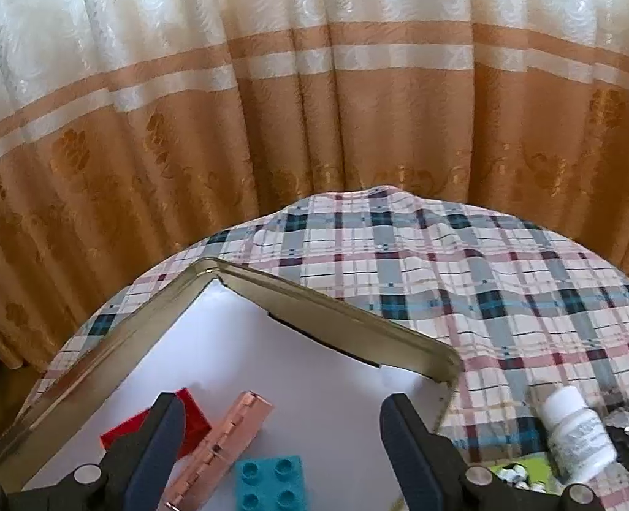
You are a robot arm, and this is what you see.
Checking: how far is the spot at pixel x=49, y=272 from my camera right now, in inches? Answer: Maybe 25.9 in.
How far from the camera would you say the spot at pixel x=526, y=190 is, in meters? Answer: Looks like 0.614 m.
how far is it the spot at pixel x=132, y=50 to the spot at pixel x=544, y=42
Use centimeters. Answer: 61.5 cm
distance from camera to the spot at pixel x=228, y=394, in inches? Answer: 8.8 in.
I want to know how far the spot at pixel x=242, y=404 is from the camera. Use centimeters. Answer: Depth: 17.4 cm.
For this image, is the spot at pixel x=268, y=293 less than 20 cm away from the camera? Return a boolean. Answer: false
